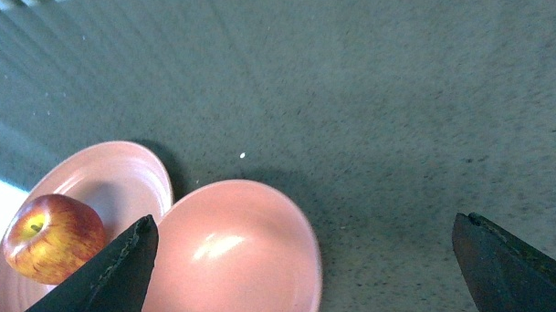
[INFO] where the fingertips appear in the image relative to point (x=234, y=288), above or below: above
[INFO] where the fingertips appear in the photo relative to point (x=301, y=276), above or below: above
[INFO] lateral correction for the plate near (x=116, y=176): left
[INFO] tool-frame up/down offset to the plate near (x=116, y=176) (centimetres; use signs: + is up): -16
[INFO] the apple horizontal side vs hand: left
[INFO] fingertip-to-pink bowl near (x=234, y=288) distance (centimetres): 21
